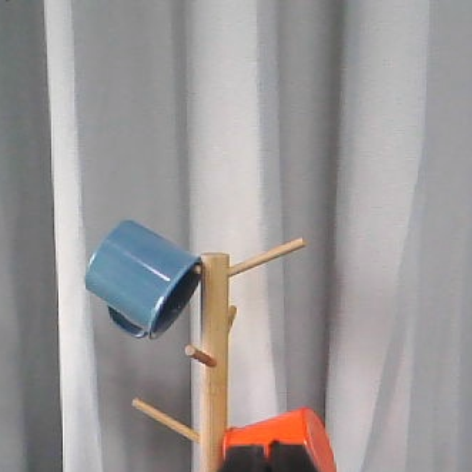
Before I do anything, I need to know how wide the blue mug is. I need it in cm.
Close to 8.0 centimeters.
